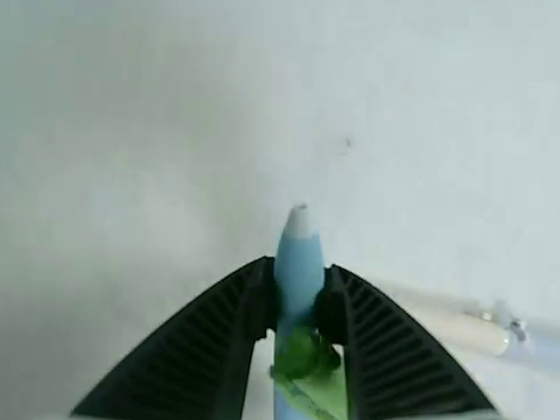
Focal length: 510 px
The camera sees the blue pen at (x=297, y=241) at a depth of 4.9 in.
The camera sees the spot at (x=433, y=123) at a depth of 7.7 in.
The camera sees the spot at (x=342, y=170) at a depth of 7.7 in.
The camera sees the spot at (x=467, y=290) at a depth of 7.9 in.
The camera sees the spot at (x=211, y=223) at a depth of 7.6 in.
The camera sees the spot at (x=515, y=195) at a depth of 7.8 in.
